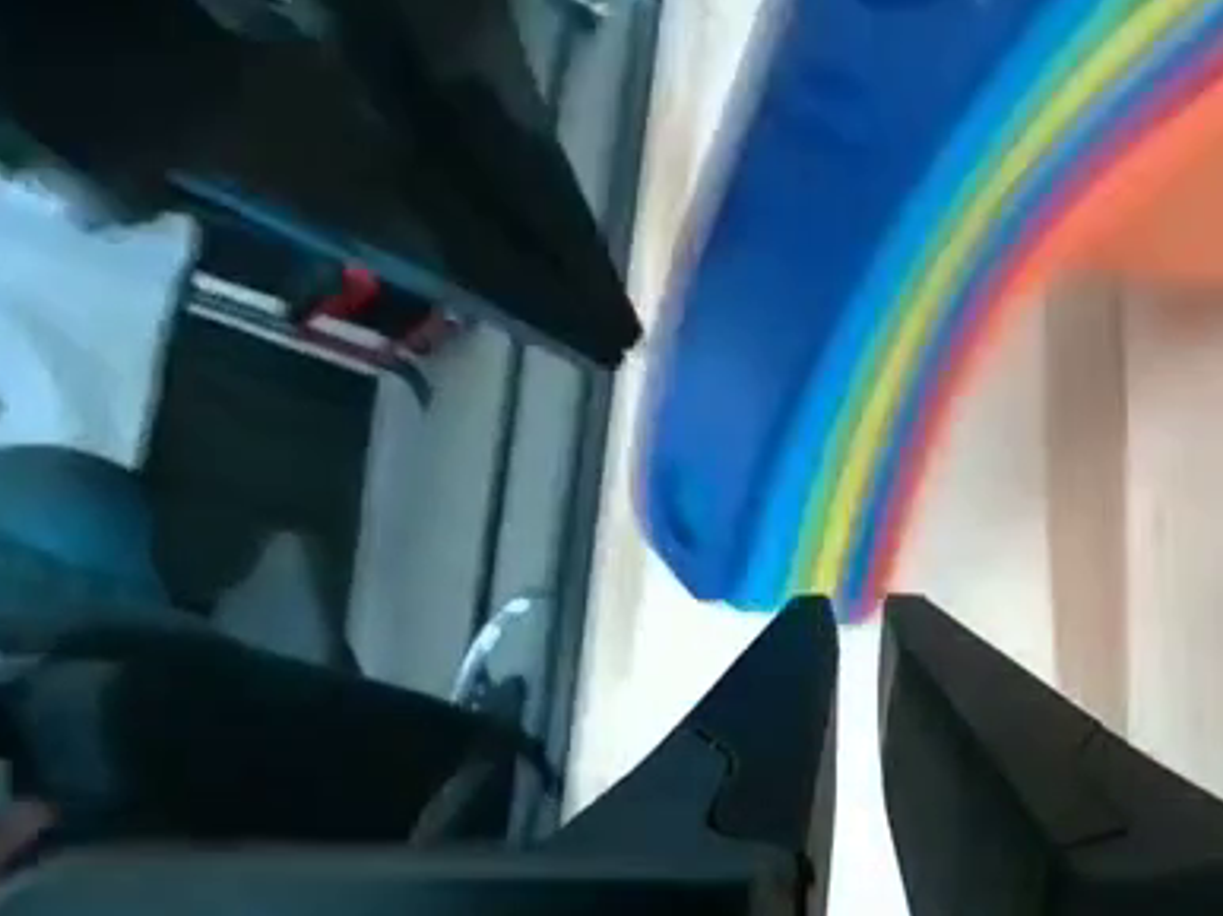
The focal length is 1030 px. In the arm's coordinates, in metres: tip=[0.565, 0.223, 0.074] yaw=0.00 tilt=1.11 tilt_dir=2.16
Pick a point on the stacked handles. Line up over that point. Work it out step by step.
Stacked handles: pixel (806, 562)
Going straight down, the gripper lands at: (1148, 730)
Gap right in the image ≈ -0.018 m
Gap up in the image ≈ 0.017 m
Image right, in the arm's axes = (cos(yaw), sin(yaw)) = (cos(0.00), sin(0.00)) = (1.000, 0.000)
Image up, in the arm's axes = (-sin(yaw), cos(yaw)) = (0.000, 1.000)
Move = gap right × image right + gap up × image up = -0.018 × (1.000, 0.000) + 0.017 × (0.000, 1.000) = (-0.018, 0.017) m
Target = tip + move = (0.565, 0.223) + (-0.018, 0.017) = (0.547, 0.240) m
Length of the move = √((-0.018)² + 0.017²) = 0.025 m
Lined up to begin with (within 0.02 m)? 0.025 ≥ 0.02, so no
